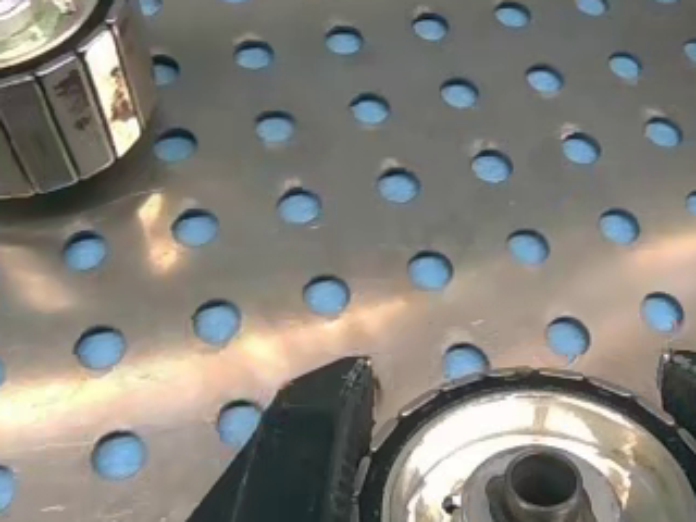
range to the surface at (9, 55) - 5.0 inches
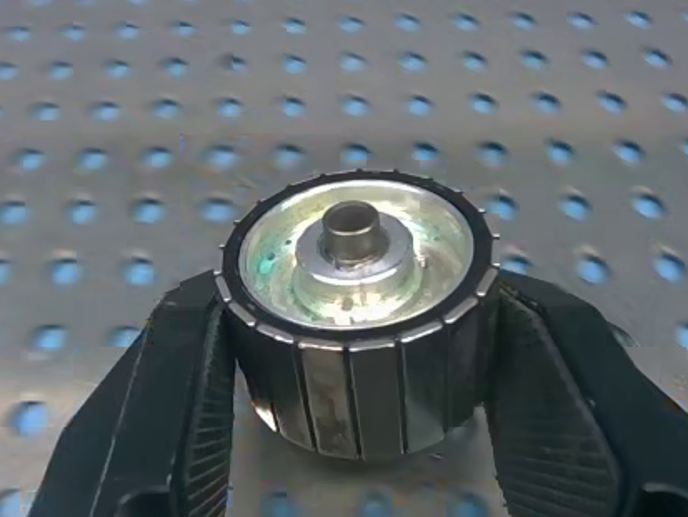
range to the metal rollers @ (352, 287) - 3.3 inches
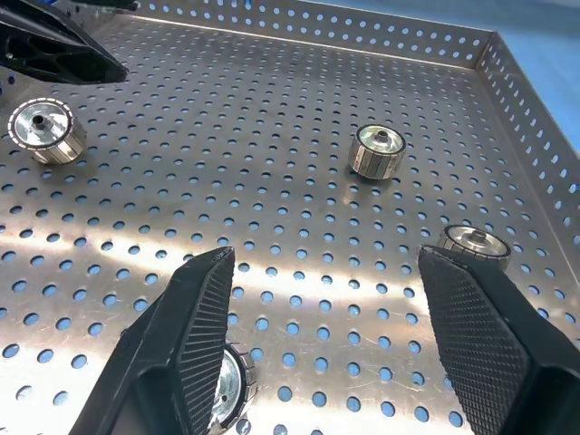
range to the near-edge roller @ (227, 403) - 5.5 inches
